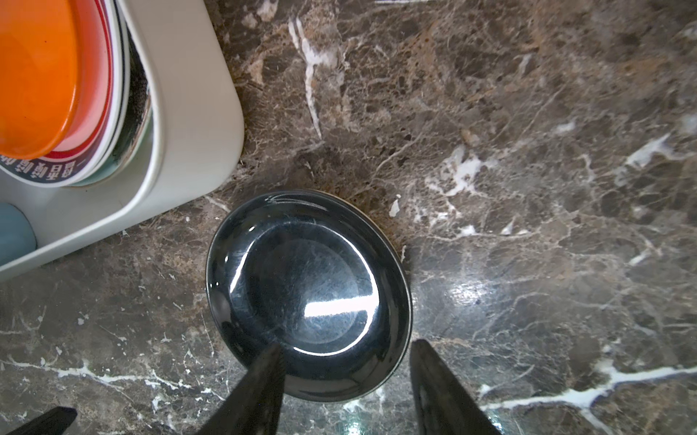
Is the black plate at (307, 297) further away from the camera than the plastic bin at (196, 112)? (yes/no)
yes
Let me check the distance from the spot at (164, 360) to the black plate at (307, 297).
~18.6 centimetres
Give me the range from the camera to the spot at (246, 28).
~16.3 centimetres
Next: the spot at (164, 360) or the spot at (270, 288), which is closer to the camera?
the spot at (270, 288)
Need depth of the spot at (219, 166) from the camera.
~15.4 centimetres
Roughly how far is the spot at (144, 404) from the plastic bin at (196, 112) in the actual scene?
~31.8 centimetres
